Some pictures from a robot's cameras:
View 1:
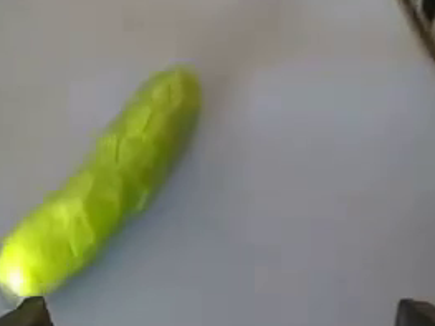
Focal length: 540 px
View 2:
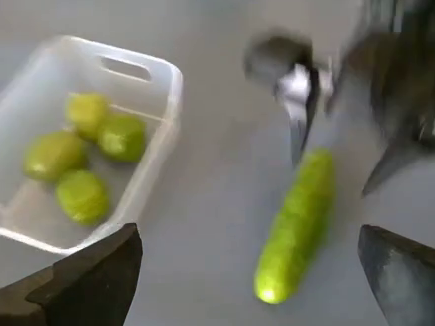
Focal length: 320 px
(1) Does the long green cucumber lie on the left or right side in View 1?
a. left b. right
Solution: a
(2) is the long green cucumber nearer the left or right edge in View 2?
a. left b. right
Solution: b
